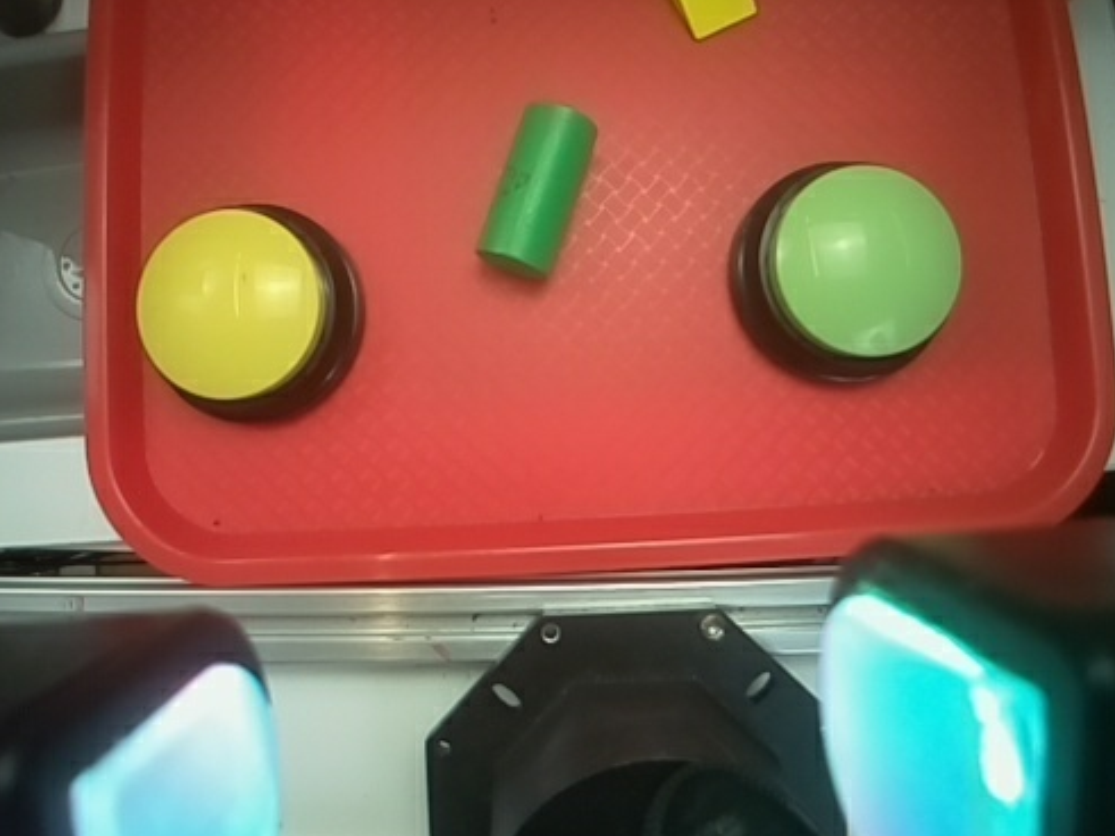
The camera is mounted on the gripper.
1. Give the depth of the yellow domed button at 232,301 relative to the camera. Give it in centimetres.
26.4 centimetres.
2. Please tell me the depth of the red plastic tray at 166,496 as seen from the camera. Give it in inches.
11.5 inches.
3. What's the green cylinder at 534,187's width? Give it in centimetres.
2.9 centimetres.
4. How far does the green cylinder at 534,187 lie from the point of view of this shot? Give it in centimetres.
27.7 centimetres.
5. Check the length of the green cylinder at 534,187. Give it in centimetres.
6.4 centimetres.
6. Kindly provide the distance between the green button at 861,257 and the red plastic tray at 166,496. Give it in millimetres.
280 millimetres.
